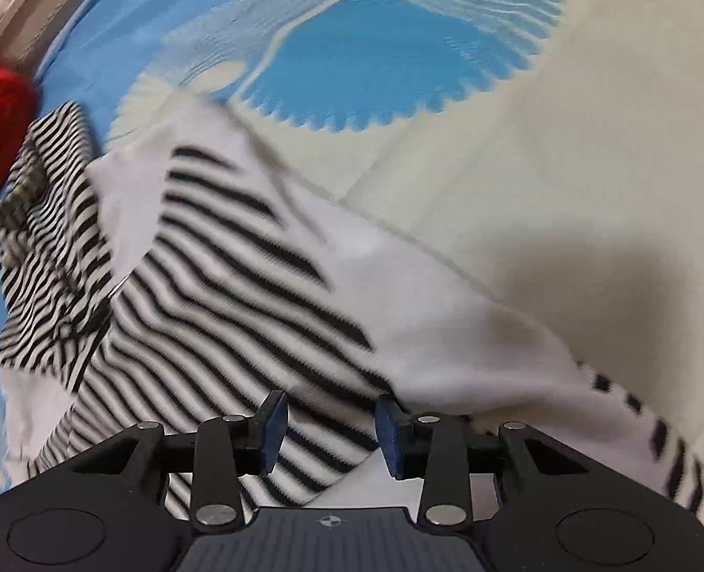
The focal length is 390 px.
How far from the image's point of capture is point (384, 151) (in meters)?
0.206

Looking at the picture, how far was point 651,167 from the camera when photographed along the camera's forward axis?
150mm

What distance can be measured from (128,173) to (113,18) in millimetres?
384

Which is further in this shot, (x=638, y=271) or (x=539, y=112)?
(x=539, y=112)

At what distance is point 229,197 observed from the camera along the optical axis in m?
0.211

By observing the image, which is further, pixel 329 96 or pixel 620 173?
pixel 329 96

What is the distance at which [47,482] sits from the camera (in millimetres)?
49

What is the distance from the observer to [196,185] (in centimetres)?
22.7

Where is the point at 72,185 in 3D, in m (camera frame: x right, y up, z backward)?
(-0.255, 0.098, -0.283)

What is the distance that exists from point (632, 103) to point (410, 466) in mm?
216

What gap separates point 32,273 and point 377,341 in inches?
16.17

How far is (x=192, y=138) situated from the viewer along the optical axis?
23.4cm

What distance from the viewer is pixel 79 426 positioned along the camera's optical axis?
0.245 m

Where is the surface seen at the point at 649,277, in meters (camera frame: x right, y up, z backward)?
(0.141, 0.007, -0.145)

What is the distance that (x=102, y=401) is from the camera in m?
0.237

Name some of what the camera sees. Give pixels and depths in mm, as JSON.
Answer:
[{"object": "bedsheet", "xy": [596, 284], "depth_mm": 155}]

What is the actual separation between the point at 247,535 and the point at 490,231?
0.166 metres

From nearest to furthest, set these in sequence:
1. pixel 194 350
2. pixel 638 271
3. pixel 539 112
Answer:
pixel 638 271
pixel 539 112
pixel 194 350
